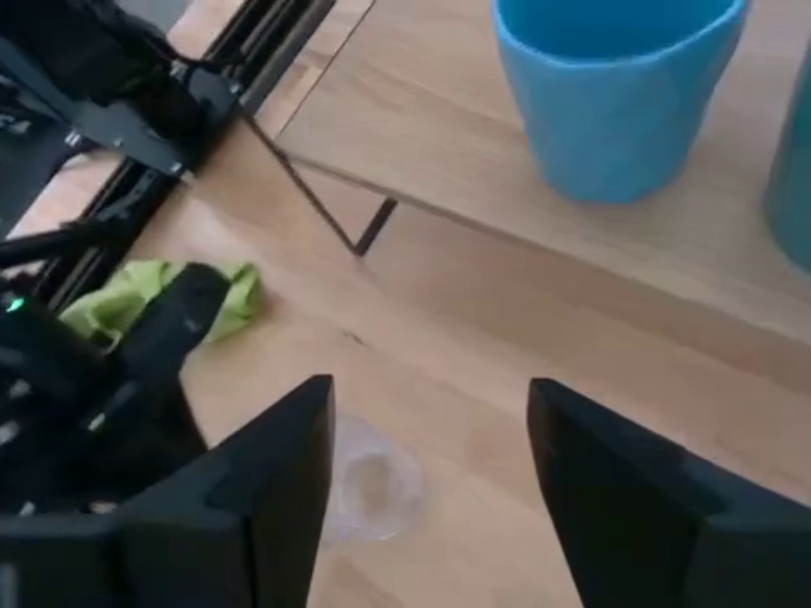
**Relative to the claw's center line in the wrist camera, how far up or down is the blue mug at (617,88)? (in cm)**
up by 5.8

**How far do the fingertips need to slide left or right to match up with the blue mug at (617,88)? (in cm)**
right by 6.7

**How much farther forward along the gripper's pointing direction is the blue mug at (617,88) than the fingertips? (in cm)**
10.5

